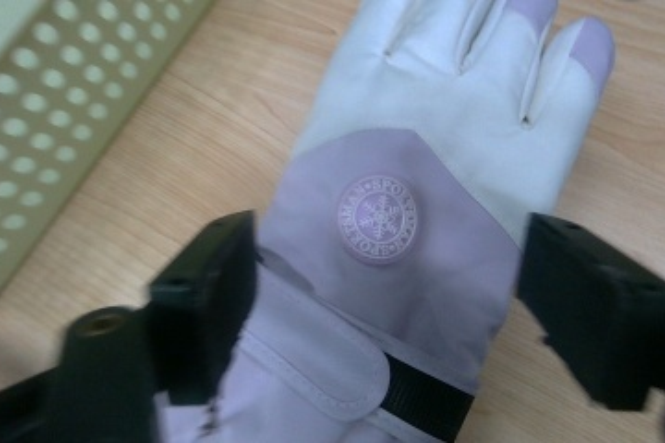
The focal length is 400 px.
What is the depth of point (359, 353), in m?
0.124
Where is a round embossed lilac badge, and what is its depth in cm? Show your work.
Position in the image: (377, 207)
Edge pixels: (377, 176), (377, 263)
Size in pixels = 263 - 176 = 87 px
Actual size ≈ 2.8 cm
Depth = focal length * actual size / size in pixels = 400 * 2.8 / 87 = 12.9 cm
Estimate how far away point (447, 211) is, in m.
0.138
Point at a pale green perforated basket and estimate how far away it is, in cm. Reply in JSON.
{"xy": [61, 59], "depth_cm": 19.7}
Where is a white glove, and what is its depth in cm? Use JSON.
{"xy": [440, 143], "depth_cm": 14.0}
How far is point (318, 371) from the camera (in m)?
0.125
